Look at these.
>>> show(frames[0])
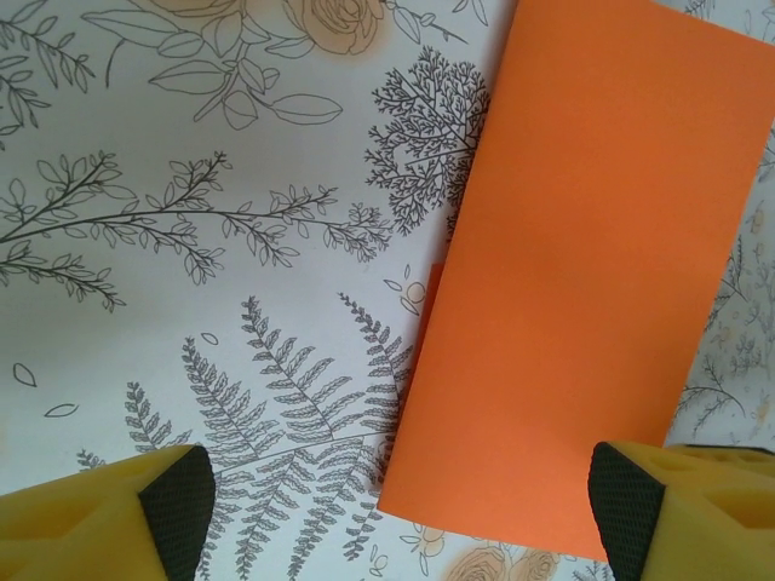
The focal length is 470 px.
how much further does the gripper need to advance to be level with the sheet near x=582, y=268 The axial distance from the jaws to the sheet near x=582, y=268 is 7.7 centimeters.
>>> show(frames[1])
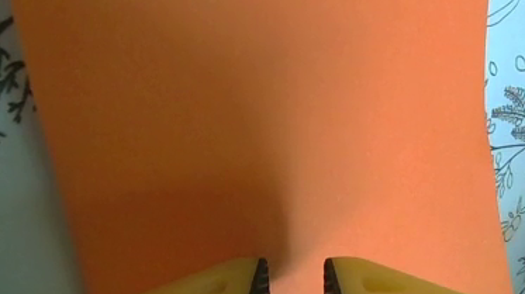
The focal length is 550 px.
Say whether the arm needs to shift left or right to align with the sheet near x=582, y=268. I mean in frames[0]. With respect to the fingers, the sheet near x=582, y=268 is located on the right.
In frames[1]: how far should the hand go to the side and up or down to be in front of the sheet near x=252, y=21 To aim the arm at the sheet near x=252, y=21, jog it 0.7 centimeters to the left and 4.4 centimeters up.
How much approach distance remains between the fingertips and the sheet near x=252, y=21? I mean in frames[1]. The sheet near x=252, y=21 lies ahead of the gripper tips, along the gripper axis, by 0.7 centimeters.
